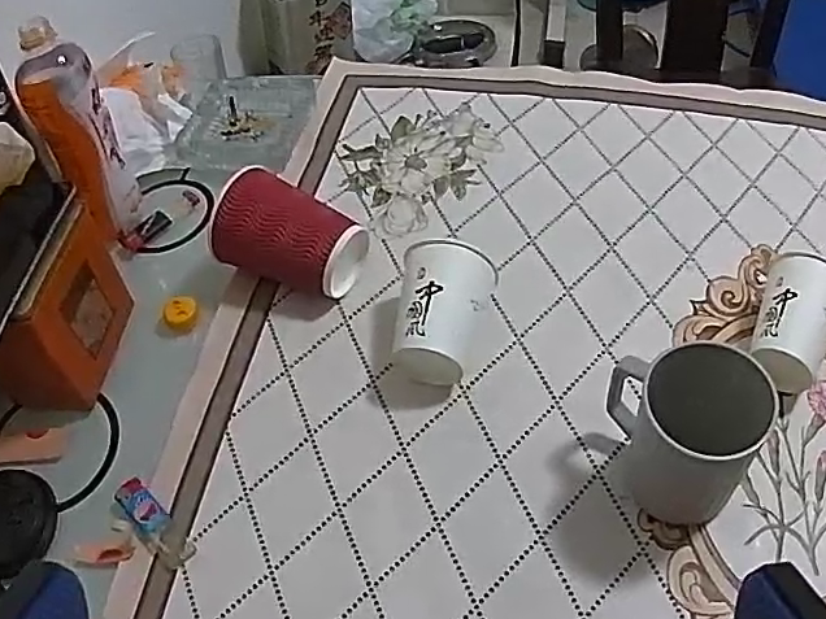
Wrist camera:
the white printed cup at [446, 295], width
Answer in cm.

5.7

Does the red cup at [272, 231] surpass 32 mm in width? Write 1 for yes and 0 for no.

1

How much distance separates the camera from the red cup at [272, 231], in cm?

62.1

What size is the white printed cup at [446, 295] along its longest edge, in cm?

10.6

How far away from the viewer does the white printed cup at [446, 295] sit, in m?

0.572

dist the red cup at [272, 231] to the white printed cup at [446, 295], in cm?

15.2

